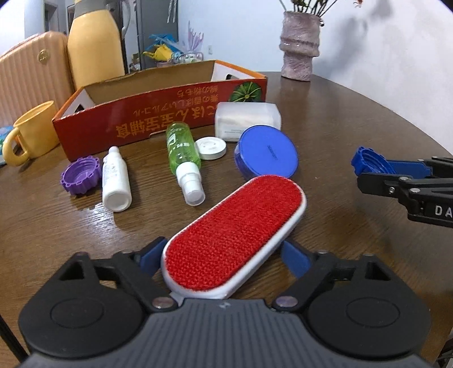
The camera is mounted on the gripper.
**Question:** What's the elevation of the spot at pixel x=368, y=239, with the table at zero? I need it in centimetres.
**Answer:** 0

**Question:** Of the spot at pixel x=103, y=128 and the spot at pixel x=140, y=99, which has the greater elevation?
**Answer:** spot at pixel x=140, y=99

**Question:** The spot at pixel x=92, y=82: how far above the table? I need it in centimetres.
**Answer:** 7

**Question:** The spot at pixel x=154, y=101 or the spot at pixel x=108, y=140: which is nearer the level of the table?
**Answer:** spot at pixel x=108, y=140

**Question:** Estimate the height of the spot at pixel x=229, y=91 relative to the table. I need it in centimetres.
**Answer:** 5

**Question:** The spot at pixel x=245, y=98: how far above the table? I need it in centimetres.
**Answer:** 4

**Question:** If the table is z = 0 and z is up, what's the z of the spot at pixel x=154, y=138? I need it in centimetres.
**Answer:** 0

